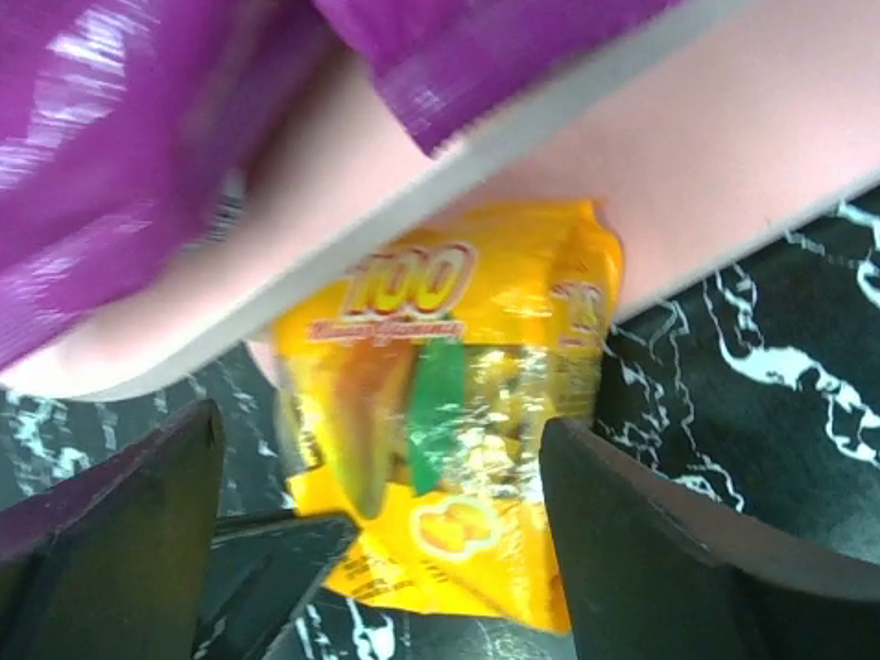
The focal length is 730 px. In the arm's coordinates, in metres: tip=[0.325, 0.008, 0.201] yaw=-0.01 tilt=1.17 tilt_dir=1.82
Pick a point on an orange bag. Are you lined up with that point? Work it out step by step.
Orange bag: at (458, 424)
Where the gripper would land if lowered straight down: (533, 460)
Gap right in the picture ~ -0.023 m
Gap up in the picture ~ 0.012 m
Picture right, in the arm's axes = (cos(yaw), sin(yaw)) = (cos(-0.01), sin(-0.01)) = (1.000, -0.010)
Picture up, in the arm's axes = (-sin(yaw), cos(yaw)) = (0.010, 1.000)
Move = gap right * picture right + gap up * picture up = -0.023 * (1.000, -0.010) + 0.012 * (0.010, 1.000) = (-0.023, 0.012) m
Target = tip + move = (0.325, 0.008) + (-0.023, 0.012) = (0.302, 0.020) m
Distance to move = sqrt((-0.023)**2 + 0.012**2) = 0.026 m
Lined up (within 0.02 m)? 0.026 >= 0.02, so no
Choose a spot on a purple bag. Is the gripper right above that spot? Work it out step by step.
Purple bag: at (61, 166)
Where the gripper would land if lowered straight down: (533, 460)
Gap right in the picture ~ -0.024 m
Gap up in the picture ~ 0.041 m
Picture right, in the arm's axes = (cos(yaw), sin(yaw)) = (cos(-0.01), sin(-0.01)) = (1.000, -0.010)
Picture up, in the arm's axes = (-sin(yaw), cos(yaw)) = (0.010, 1.000)
Move = gap right * picture right + gap up * picture up = -0.024 * (1.000, -0.010) + 0.041 * (0.010, 1.000) = (-0.024, 0.041) m
Target = tip + move = (0.325, 0.008) + (-0.024, 0.041) = (0.301, 0.049) m
Distance to move = sqrt((-0.024)**2 + 0.041**2) = 0.048 m
Lined up (within 0.02 m)? 0.048 >= 0.02, so no
